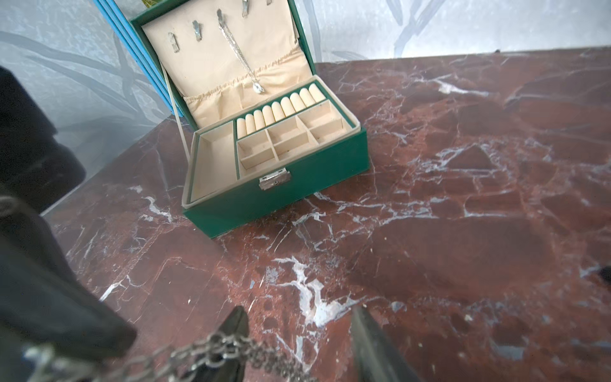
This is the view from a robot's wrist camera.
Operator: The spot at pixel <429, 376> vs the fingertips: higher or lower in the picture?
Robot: Lower
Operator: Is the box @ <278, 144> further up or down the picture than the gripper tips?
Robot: Up
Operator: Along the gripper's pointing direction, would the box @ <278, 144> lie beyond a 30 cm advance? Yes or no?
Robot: No
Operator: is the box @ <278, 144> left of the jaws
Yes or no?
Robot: Yes
